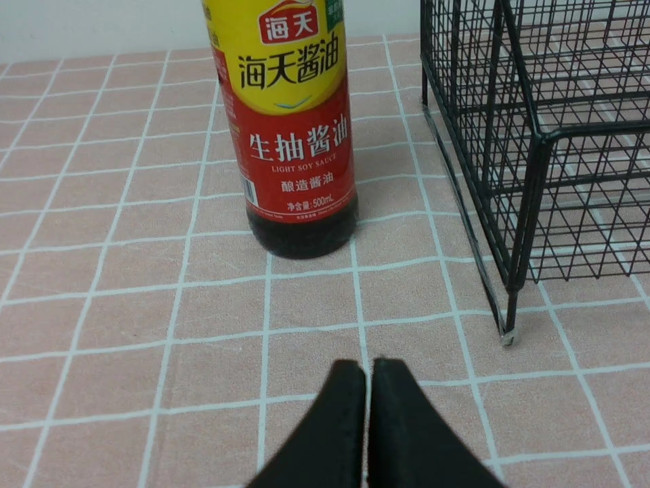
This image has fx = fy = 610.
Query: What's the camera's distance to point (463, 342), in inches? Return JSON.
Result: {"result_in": 11.6}
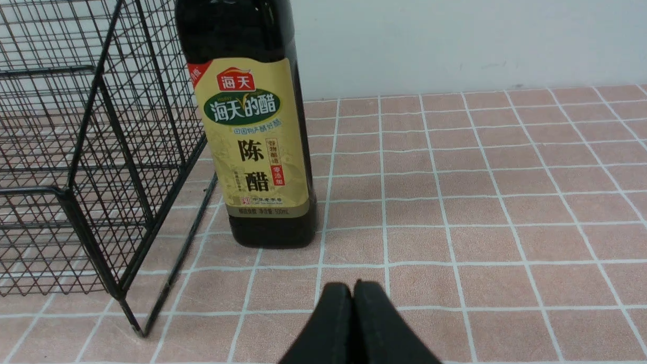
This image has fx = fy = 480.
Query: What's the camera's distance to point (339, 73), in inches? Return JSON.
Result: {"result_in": 22.8}
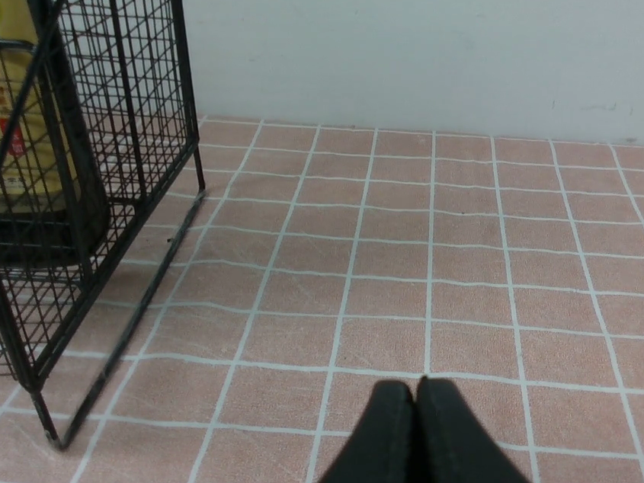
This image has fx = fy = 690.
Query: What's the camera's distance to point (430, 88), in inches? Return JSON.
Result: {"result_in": 22.4}
